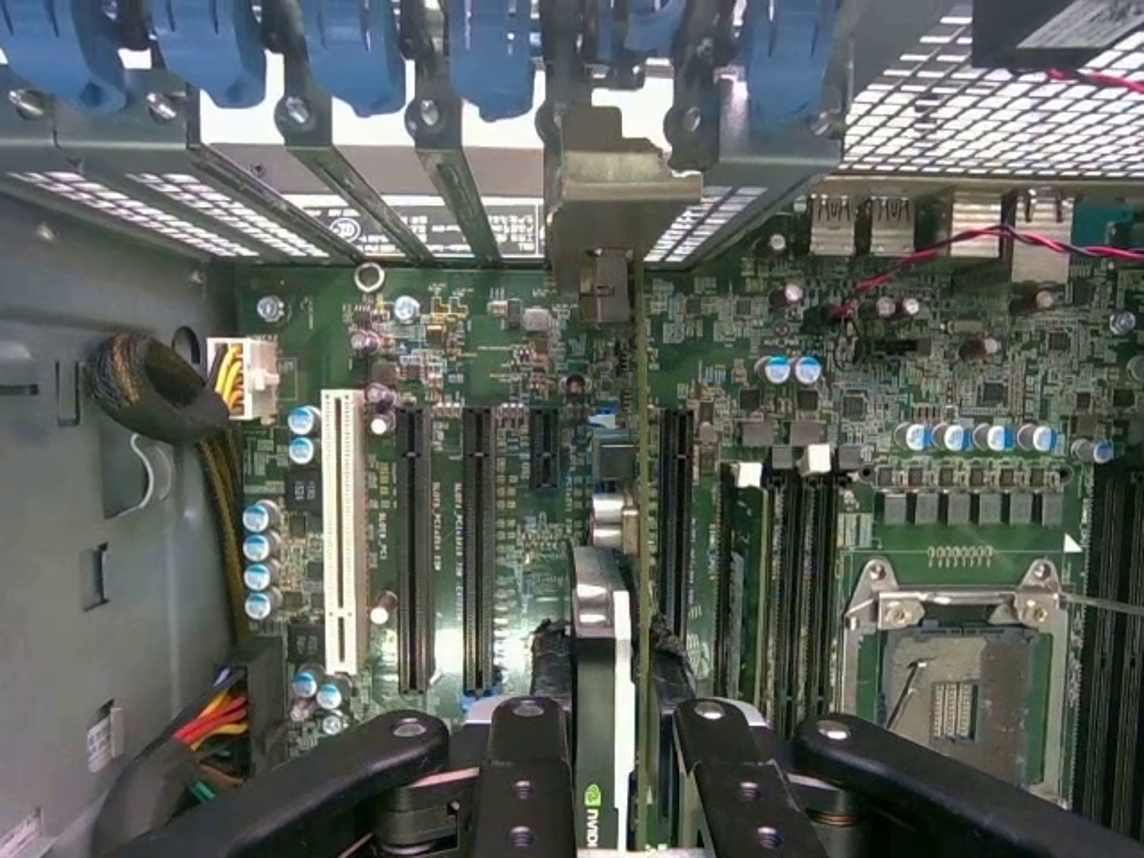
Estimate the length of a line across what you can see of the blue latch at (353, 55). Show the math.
Physical size: about 1.2 cm
Edge pixels: (312, 63), (398, 47)
Size in the image = sqrt((398 - 312)^2 + (63 - 47)^2) = 87 px
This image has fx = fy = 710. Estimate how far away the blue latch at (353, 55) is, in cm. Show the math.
Depth = focal length * physical size / size in the image = 710 * 1.2 / 87 = 9.8 cm
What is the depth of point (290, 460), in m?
0.218
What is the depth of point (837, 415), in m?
0.224
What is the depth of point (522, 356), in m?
0.220
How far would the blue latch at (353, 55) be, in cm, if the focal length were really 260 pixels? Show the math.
Depth = focal length * physical size / size in the image = 260 * 1.2 / 87 = 3.6 cm
